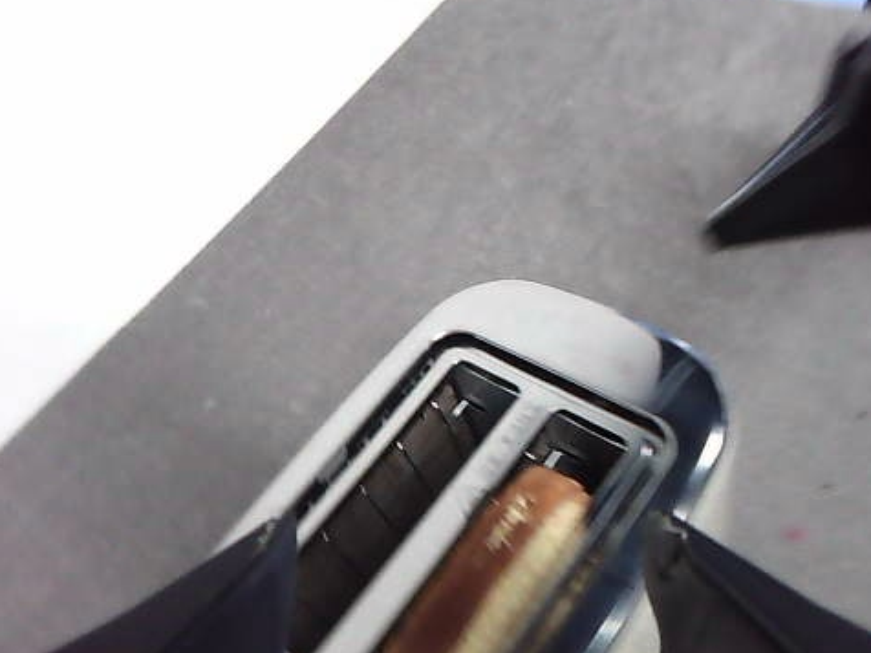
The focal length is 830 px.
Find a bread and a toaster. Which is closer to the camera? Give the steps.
Bread: pixel (451, 641), depth ~ 28.6 cm
Toaster: pixel (520, 375), depth ~ 35.9 cm
Compare the depths: 28.6 < 35.9
Closer: bread
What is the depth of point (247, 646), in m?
0.11
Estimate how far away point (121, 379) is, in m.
0.67
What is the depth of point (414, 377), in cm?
37.2
